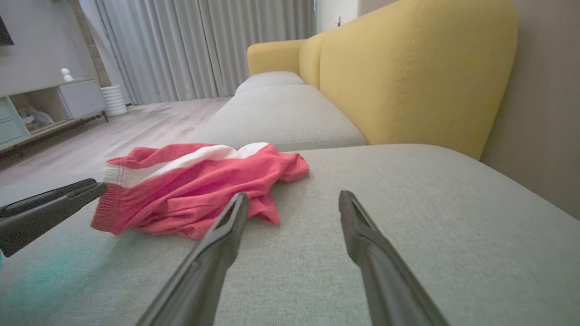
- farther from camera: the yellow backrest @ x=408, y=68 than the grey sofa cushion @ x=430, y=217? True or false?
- True
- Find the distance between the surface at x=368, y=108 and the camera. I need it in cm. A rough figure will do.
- Approximately 68 cm
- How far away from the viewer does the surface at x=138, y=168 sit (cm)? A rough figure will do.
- Approximately 24 cm
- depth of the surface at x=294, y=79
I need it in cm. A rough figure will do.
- Approximately 184 cm
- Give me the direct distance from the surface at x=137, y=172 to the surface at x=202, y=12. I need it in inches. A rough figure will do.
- Approximately 144 in
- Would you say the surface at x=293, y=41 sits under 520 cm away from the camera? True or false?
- True
